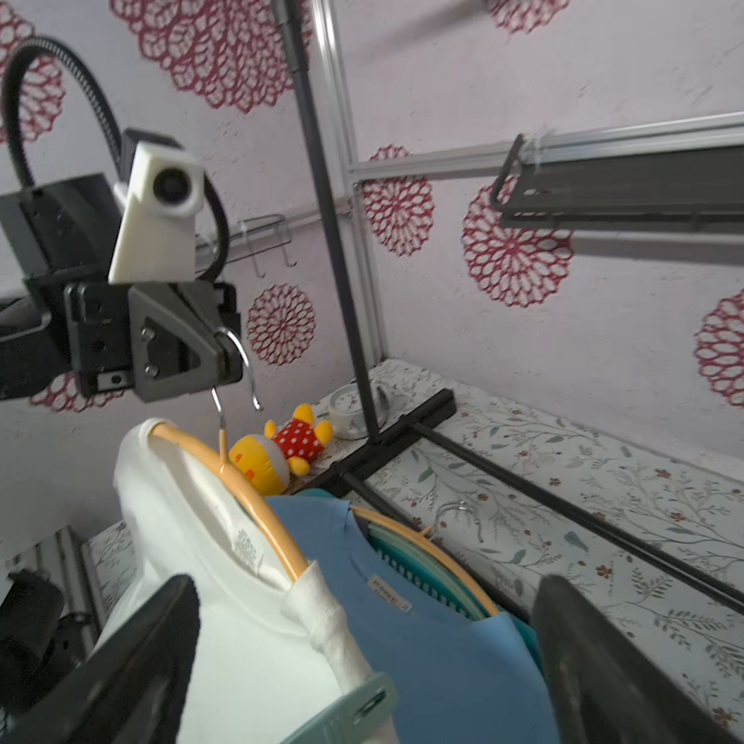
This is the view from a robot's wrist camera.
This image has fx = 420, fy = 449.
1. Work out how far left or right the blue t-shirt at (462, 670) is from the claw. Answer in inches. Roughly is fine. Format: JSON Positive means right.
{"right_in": 3}
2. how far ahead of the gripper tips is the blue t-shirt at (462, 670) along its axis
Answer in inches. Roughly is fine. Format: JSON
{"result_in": 5}
